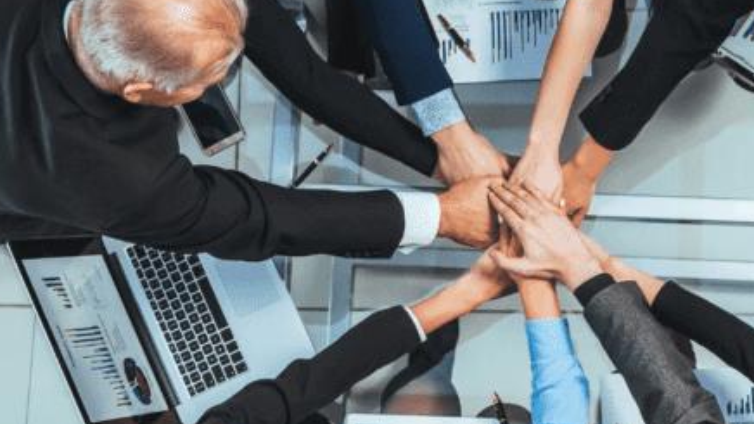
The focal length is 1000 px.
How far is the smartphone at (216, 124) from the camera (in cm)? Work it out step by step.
Edges: (206, 88), (235, 144)
True span across the line of sight ≈ 11.5 cm
Span in the image = sqrt((235 - 206)^2 + (144 - 88)^2) = 63 px
Distance = focal length * true span / span in the image = 1000 * 11.5 / 63 = 182.5 cm
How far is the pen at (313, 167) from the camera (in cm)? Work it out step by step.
Edges: (333, 144), (291, 187)
True span across the line of sight ≈ 12.1 cm
Span in the image = sqrt((333 - 291)^2 + (187 - 144)^2) = 60 px
Distance = focal length * true span / span in the image = 1000 * 12.1 / 60 = 201.7 cm
